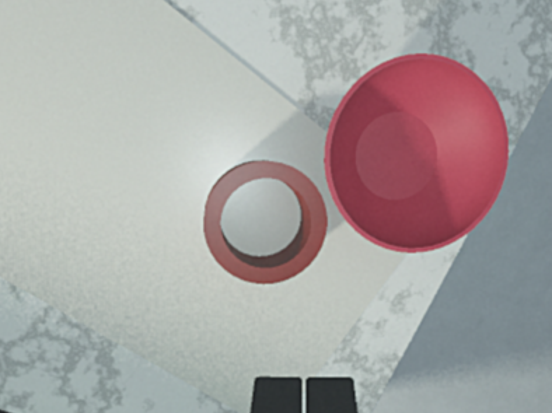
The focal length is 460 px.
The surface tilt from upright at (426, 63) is 22 deg.
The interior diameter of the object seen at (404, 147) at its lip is 0.157 m.
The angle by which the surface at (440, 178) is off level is 38 deg.
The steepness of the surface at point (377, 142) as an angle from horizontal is 0 deg.
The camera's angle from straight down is 10 deg.
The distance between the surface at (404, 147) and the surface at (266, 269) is 0.175 m.
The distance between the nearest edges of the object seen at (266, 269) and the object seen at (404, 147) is 0.007 m.
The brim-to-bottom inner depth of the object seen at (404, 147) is 0.050 m.
